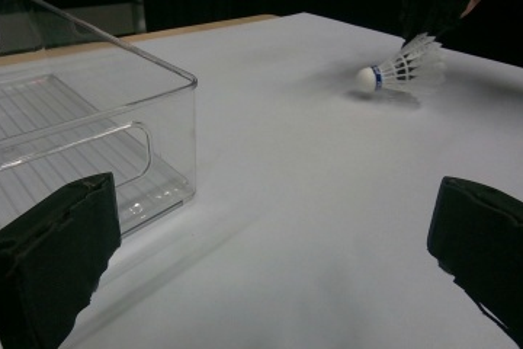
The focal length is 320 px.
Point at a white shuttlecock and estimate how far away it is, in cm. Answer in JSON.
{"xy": [411, 73], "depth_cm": 32.6}
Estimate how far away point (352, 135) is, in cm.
28.8
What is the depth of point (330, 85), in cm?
37.8
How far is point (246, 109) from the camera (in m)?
0.310
